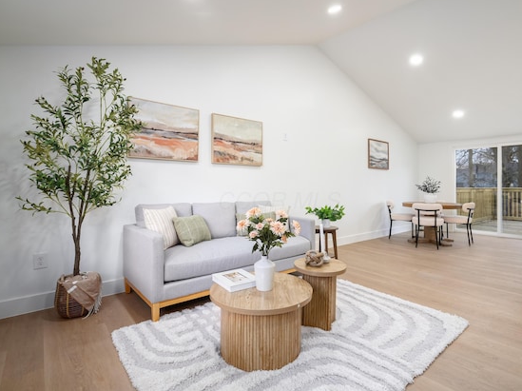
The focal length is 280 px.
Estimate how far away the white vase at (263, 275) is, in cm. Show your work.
Endpoints: (264, 255), (264, 291)
Physical span ~ 23.0 cm
Span in the image = 291 - 255 = 36 px
Distance = focal length * physical span / span in the image = 280 * 23.0 / 36 = 178.9 cm
